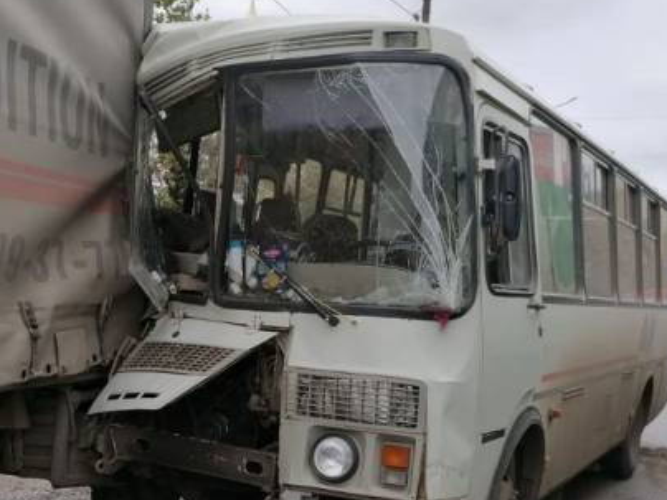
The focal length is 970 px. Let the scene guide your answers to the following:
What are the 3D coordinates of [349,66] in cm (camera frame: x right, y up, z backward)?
(6, 85, -466)

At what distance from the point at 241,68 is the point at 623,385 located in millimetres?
4834

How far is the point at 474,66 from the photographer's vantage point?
15.4ft

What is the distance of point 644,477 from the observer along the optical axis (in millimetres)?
9617

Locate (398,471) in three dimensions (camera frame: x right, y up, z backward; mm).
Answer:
(281, -956, -4171)

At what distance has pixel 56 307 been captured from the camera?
172 inches

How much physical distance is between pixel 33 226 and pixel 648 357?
22.0 ft

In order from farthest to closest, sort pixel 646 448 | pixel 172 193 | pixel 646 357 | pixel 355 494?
pixel 646 448 > pixel 646 357 > pixel 172 193 > pixel 355 494

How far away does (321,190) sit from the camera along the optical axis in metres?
4.69

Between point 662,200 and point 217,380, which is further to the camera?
point 662,200

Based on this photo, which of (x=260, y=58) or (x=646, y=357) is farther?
(x=646, y=357)

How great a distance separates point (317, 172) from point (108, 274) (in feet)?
3.78

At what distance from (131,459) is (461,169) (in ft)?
6.94

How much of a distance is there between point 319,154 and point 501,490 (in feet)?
6.45

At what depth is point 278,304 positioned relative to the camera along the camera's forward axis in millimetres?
4601

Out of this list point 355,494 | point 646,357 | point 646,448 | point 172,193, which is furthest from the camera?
point 646,448

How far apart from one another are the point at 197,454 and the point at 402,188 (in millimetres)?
1570

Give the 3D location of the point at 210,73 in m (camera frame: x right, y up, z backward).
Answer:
(-0.62, 0.88, -4.88)

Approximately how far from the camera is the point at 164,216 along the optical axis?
5211mm

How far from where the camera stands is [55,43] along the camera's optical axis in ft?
14.3

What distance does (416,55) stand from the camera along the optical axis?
457 cm

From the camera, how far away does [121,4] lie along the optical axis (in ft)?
16.2
